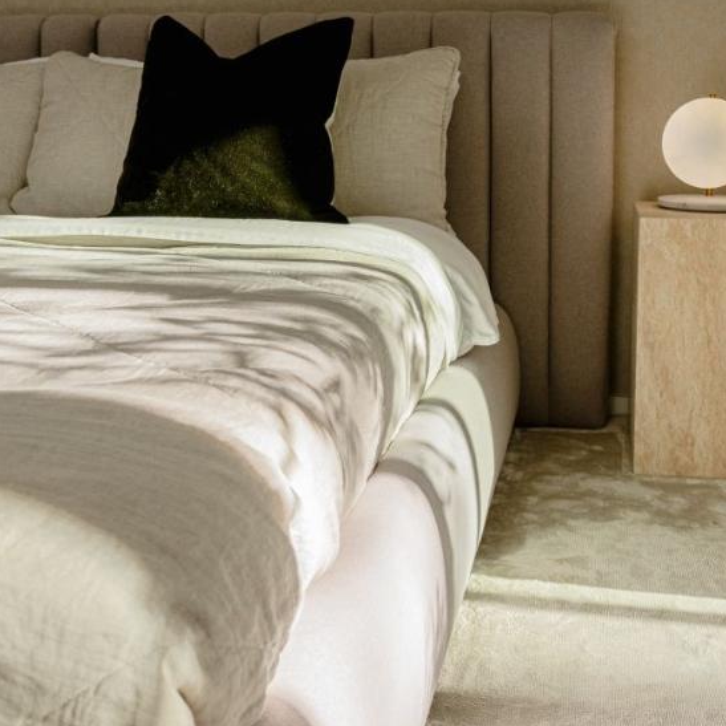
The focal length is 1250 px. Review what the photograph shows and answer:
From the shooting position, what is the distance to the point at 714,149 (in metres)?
2.95

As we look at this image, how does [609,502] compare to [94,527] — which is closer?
[94,527]

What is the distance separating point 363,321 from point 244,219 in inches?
31.5

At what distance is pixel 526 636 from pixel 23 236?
122cm

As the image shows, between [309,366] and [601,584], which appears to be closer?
[309,366]

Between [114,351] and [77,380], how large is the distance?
0.54ft

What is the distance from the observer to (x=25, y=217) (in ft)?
8.39

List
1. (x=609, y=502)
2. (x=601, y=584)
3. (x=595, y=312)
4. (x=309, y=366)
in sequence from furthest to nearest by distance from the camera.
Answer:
(x=595, y=312) → (x=609, y=502) → (x=601, y=584) → (x=309, y=366)

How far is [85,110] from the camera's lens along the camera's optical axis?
295 centimetres

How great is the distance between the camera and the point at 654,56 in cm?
323

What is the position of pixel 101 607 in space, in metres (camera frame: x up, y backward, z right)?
(-0.17, -0.87, -0.18)

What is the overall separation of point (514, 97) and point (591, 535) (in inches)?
47.4

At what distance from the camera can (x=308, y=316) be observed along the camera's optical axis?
176 centimetres

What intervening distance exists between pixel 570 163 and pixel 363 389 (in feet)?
5.51

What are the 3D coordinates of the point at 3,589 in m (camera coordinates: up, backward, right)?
(-0.16, -0.87, -0.25)

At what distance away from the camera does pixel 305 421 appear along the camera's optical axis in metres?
1.36

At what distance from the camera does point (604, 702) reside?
183 cm

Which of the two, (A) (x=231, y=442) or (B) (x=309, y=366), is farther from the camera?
(B) (x=309, y=366)

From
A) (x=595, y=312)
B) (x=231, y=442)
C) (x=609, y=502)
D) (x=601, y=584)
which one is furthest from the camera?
(x=595, y=312)

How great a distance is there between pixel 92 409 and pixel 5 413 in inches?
3.1

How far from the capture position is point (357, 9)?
3.37m

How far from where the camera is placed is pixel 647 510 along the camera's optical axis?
8.66 ft

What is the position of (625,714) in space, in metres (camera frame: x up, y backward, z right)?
(-0.50, -1.80, 0.38)
